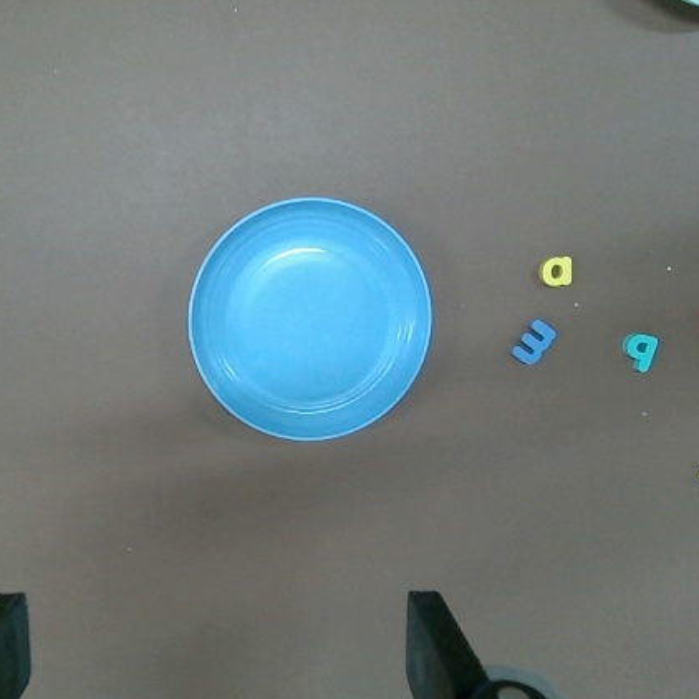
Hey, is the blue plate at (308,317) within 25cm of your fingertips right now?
no
